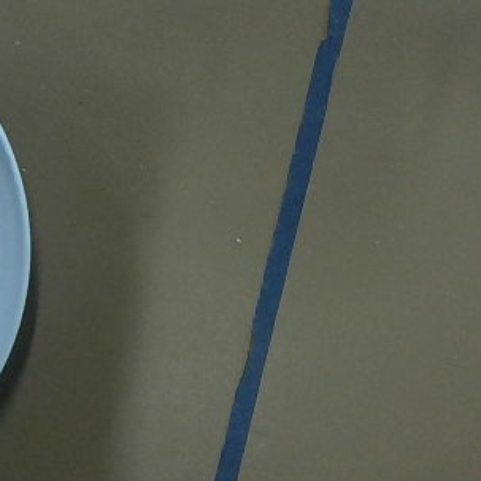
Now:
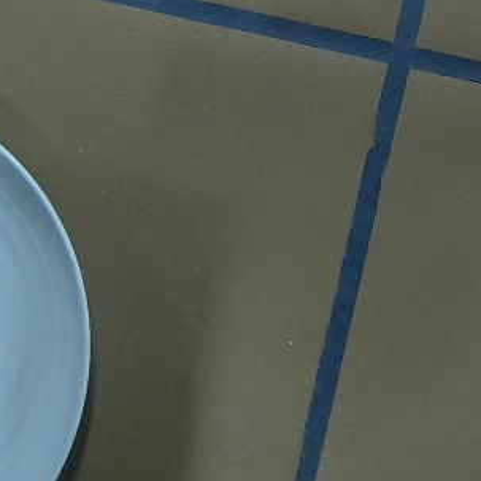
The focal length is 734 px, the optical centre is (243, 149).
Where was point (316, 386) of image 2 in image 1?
[264, 282]
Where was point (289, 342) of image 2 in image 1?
[237, 239]
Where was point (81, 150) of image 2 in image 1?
[18, 42]
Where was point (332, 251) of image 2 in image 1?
[281, 148]
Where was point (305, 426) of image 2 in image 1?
[253, 321]
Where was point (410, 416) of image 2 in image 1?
[357, 311]
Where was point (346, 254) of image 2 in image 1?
[296, 151]
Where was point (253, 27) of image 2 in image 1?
out of view
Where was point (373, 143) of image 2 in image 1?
[325, 36]
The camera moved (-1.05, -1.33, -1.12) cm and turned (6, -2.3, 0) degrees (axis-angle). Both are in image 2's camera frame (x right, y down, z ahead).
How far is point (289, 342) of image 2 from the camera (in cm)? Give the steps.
In image 1: (237, 239)
Lens distortion: small
With the camera's turn undone = (237, 239) rotated by (-6, 2.3, 0) degrees = (267, 318)
Disparity in y = 318 - 342 = -24 px
Pixels from centre = 318 - 149 = 169 px
Depth = (focal length * move down - pixels from centre * move ahead) / disparity = (734 * (-1.33) - 169 * (-1.12)) / (-24) = (-976.22 - (-189.28)) / (-24) = -786.94 / (-24) = 32.8 cm
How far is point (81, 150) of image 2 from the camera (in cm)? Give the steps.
In image 1: (18, 42)
Lens distortion: small
With the camera's turn undone = (18, 42) rotated by (-6, 2.3, 0) degrees = (52, 120)
Disparity in y = 120 - 150 = -30 px
Pixels from centre = 120 - 149 = -29 px
Depth = (focal length * move down - pixels from centre * move ahead) / disparity = (734 * (-1.33) - (-29) * (-1.12)) / (-30) = (-976.22 - 32.48) / (-30) = -1008.7 / (-30) = 33.6 cm
